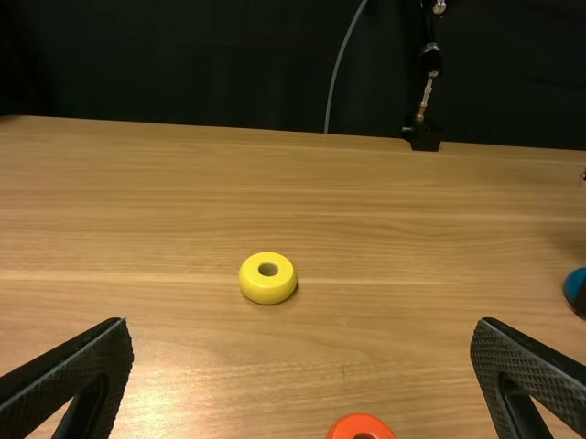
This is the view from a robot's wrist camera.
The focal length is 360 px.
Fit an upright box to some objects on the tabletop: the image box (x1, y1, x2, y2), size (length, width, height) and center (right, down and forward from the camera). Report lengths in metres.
yellow ring: [239, 252, 298, 305], [0.043, 0.042, 0.020], [-0.021, 0.052, 0.297] m

